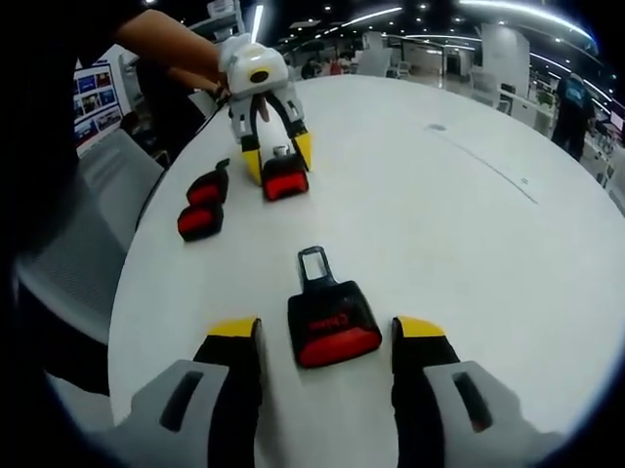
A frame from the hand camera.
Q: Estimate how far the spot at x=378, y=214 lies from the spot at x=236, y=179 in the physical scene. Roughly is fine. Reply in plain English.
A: The actual distance between the spot at x=236, y=179 and the spot at x=378, y=214 is close to 219 mm.
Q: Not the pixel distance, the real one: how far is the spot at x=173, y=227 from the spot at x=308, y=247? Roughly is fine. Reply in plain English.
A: Measured in 3D, the distance from the spot at x=173, y=227 to the spot at x=308, y=247 is 205 mm.
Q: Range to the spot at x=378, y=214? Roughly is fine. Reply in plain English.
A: The camera is separated from the spot at x=378, y=214 by 195 mm.
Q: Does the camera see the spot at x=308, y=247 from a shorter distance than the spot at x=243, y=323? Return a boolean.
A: False
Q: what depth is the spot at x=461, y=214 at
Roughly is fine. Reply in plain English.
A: From the viewpoint of this photo, the spot at x=461, y=214 is 176 mm away.
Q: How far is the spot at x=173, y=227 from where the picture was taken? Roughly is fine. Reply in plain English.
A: The photo places the spot at x=173, y=227 at a depth of 240 mm.
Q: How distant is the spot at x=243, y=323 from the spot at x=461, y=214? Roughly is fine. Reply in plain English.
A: Straight-line distance, the spot at x=461, y=214 to the spot at x=243, y=323: 214 mm.
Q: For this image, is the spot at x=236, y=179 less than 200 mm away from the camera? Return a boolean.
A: False
